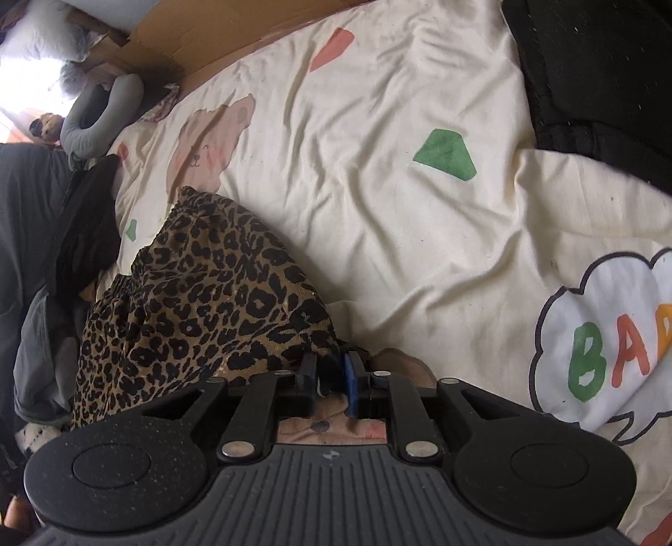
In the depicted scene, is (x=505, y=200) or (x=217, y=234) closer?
(x=505, y=200)

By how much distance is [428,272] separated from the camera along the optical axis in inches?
8.18

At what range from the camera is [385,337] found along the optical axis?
0.212 metres

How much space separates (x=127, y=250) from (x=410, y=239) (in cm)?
53.9

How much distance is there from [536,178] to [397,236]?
11.4 centimetres

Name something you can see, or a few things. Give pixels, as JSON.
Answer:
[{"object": "cloud bubble", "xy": [605, 336]}]

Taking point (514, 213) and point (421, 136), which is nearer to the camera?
point (514, 213)

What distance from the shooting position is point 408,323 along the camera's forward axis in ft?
0.669

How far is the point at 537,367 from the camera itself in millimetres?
152

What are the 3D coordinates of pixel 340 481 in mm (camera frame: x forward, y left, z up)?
(48, -2, -36)

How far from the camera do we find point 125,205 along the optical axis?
0.543 meters

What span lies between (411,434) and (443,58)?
0.311m

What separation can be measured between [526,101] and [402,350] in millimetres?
215

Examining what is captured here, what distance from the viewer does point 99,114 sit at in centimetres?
56.0

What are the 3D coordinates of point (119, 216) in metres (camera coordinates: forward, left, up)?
(0.547, 0.461, 0.141)

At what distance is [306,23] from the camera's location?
393mm

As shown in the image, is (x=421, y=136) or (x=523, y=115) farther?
(x=421, y=136)

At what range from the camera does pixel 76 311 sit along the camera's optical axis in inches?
22.10
